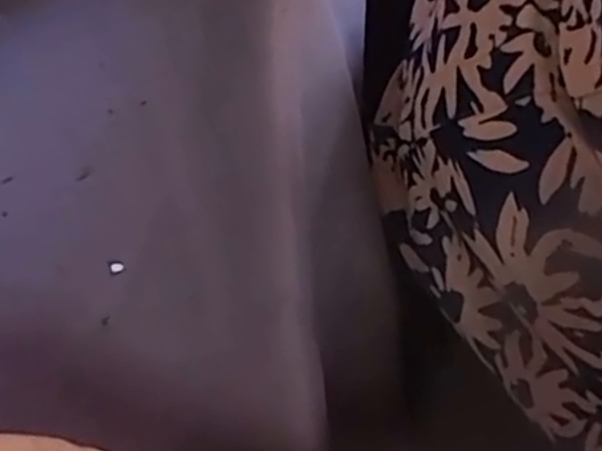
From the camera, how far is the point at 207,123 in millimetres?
320

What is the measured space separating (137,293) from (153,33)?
0.342ft

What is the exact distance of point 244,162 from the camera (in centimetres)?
31.7

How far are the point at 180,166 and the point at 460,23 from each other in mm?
128

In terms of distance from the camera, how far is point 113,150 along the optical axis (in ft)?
1.035

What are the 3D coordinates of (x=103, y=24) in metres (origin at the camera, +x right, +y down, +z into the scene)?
(-0.080, -0.082, 0.323)

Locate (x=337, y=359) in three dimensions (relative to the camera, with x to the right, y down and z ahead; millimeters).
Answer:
(18, 61, 384)

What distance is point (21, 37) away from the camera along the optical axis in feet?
1.060

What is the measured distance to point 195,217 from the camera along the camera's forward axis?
12.27 inches

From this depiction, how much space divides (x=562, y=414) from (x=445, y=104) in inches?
5.40

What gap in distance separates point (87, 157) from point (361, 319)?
14.8cm

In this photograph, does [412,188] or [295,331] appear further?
[412,188]

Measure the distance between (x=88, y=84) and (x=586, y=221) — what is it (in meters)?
0.198

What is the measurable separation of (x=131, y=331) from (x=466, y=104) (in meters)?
0.153

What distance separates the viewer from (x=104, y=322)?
0.996 ft

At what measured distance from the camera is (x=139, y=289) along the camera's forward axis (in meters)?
0.305

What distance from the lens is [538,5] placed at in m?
0.293

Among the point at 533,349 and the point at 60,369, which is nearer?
the point at 60,369

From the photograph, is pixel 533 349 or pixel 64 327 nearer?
pixel 64 327

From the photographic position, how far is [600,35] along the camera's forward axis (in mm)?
263

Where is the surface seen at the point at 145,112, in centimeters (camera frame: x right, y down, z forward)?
(-6.1, -4.5, 31.8)
